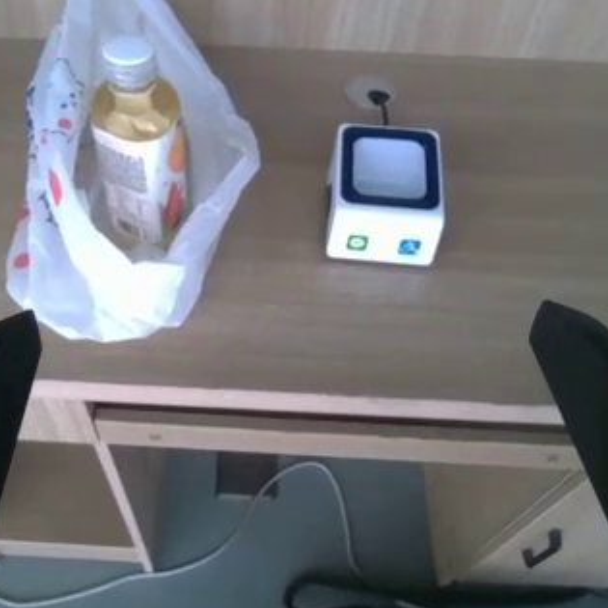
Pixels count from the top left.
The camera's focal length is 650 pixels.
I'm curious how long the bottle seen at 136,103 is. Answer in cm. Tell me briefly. It's 17.1 cm long.
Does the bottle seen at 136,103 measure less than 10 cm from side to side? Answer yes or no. yes
